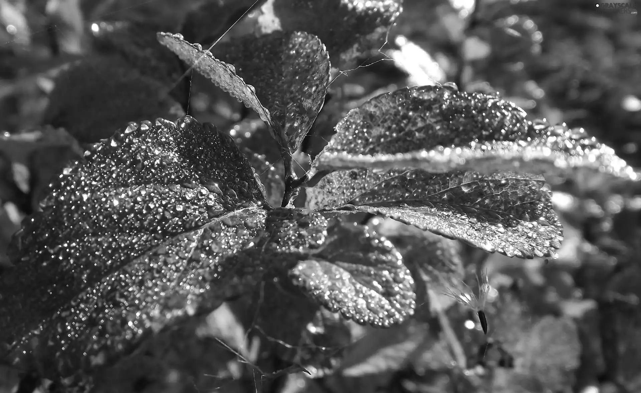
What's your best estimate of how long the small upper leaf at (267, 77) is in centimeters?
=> 2.5 cm
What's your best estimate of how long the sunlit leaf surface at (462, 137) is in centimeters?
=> 4.0 cm
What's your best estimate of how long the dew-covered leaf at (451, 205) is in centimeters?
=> 3.5 cm
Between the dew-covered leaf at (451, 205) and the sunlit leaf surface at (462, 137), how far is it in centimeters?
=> 1.0 cm
